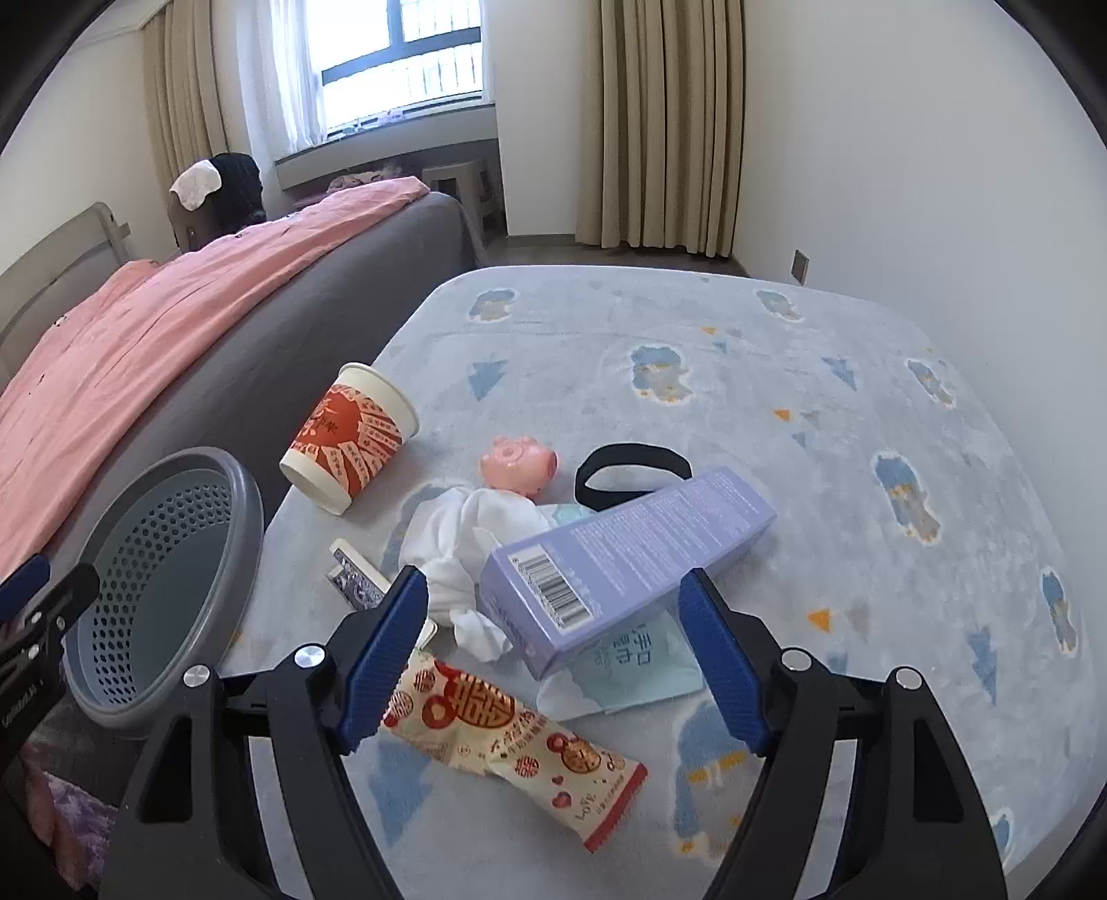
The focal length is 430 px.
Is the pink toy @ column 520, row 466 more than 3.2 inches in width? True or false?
false
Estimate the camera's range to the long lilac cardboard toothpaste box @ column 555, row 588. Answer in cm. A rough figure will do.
roughly 14 centimeters
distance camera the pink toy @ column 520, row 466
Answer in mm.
roughly 243 millimeters
